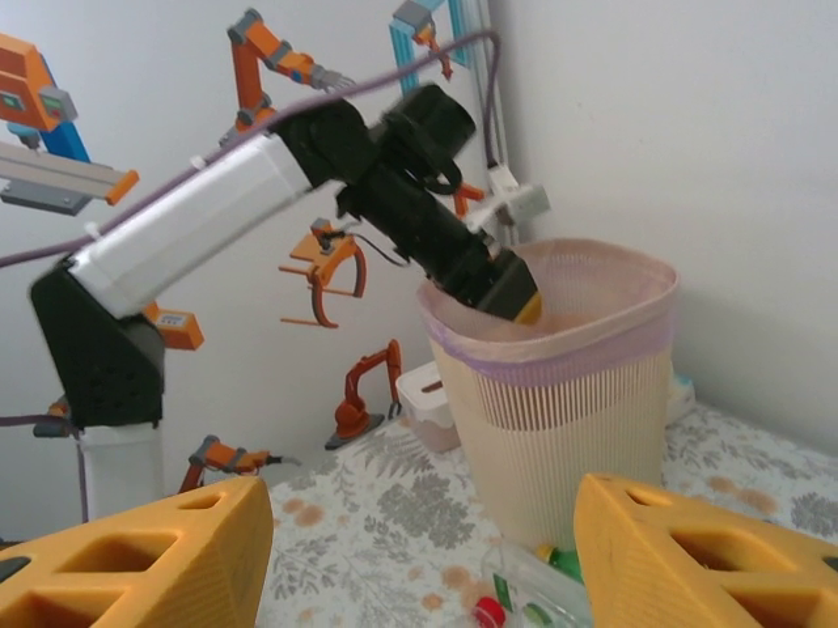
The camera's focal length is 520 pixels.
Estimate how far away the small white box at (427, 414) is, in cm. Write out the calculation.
Actual size ≈ 14.3 cm
Opposite edges: (414, 369), (438, 452)
Size in the image = √((438 − 414)² + (452 − 369)²) = 86 px
Depth = focal length × actual size / size in the image = 520 × 14.3 / 86 = 86.5 cm
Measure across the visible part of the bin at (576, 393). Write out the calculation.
Actual size ≈ 24.0 cm
Opposite edges: (455, 424), (671, 360)
Size in the image = √((671 − 455)² + (424 − 360)²) = 225 px
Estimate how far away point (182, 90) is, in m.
0.679
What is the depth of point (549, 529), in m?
0.555
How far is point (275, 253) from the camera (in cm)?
79.8
